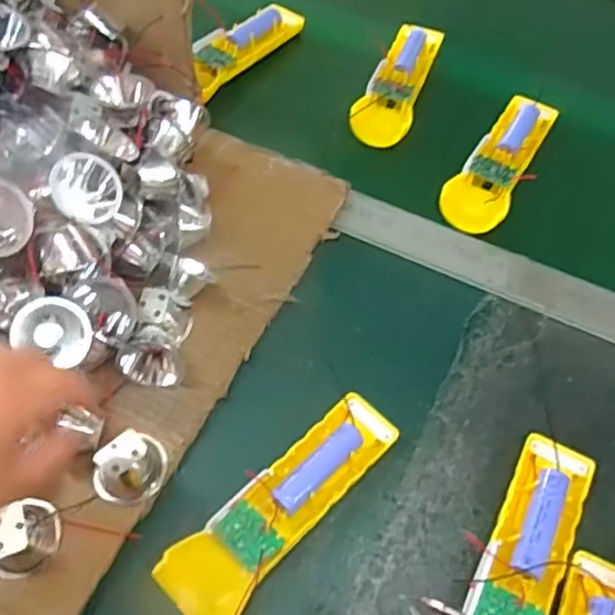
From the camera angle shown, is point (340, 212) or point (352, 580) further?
point (340, 212)

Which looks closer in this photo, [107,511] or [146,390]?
[107,511]

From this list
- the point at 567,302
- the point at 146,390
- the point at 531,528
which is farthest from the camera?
the point at 567,302

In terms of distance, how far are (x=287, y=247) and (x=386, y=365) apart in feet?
0.391

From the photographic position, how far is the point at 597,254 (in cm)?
137.1

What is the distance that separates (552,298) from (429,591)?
0.755 ft

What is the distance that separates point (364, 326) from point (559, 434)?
0.491 feet

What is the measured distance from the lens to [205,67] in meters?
0.577

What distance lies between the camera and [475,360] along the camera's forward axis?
44.5 cm

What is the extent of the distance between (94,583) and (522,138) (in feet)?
1.486

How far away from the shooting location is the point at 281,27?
62.2cm

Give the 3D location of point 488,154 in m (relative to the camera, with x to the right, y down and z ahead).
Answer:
(0.151, -0.127, 0.527)

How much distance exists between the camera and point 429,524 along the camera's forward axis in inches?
15.24

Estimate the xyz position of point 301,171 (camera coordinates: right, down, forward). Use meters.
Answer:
(-0.005, -0.112, 0.520)

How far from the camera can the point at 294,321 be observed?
0.454 m

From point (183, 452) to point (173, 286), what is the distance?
114 mm

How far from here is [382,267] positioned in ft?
1.589

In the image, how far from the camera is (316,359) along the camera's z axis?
44.2 centimetres

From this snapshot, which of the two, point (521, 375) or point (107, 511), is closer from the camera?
point (107, 511)

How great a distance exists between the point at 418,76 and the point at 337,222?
0.182 meters

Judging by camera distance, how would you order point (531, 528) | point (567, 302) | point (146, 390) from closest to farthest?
point (531, 528) → point (146, 390) → point (567, 302)

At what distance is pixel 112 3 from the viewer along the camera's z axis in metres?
0.499

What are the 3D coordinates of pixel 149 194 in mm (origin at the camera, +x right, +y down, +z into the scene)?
(-111, -79, 443)
